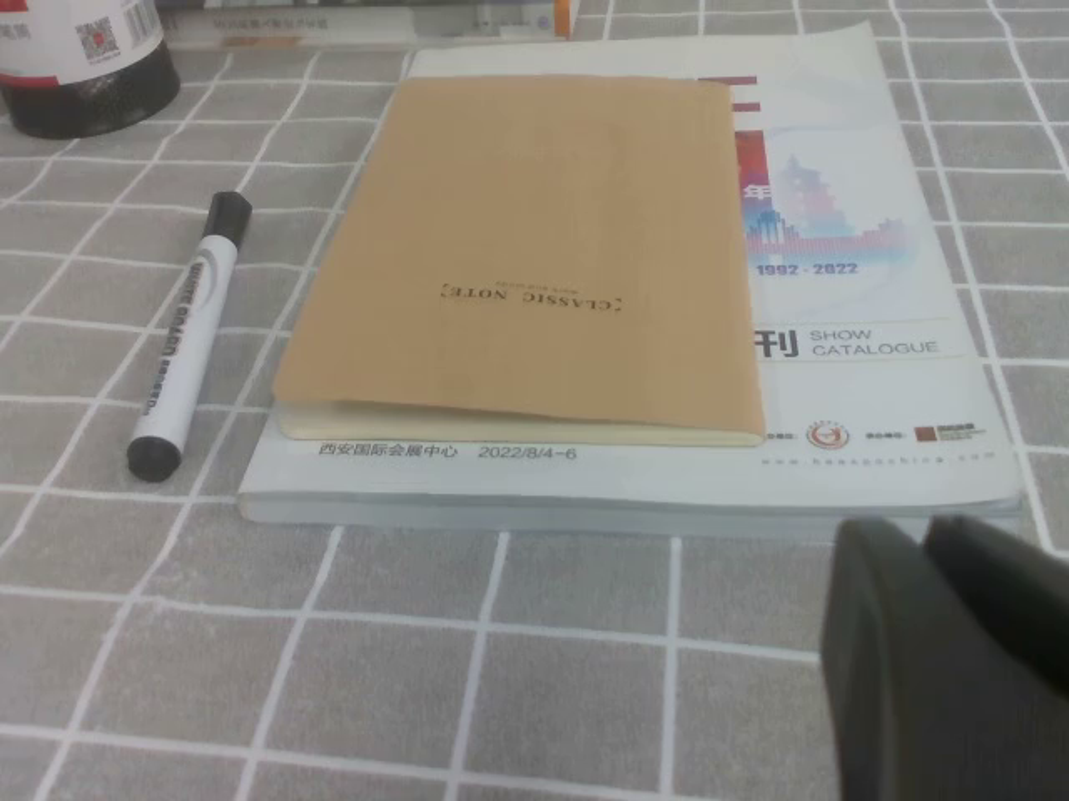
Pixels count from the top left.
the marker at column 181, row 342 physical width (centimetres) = 1.5
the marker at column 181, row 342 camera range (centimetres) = 34.1
